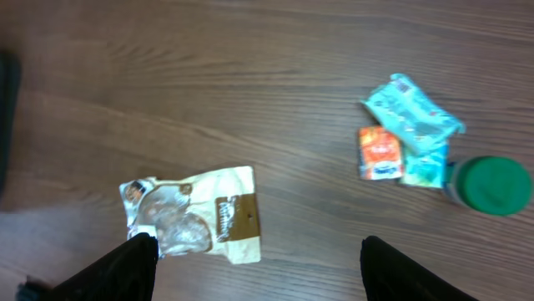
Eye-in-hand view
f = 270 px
To protect a centred gripper from the teal packet located at 410,116, on which side should a bumper pad go, right or left? Right.
Coming at the teal packet located at 410,116 from the side nearest the gripper: is that from the left or right in the image? Left.
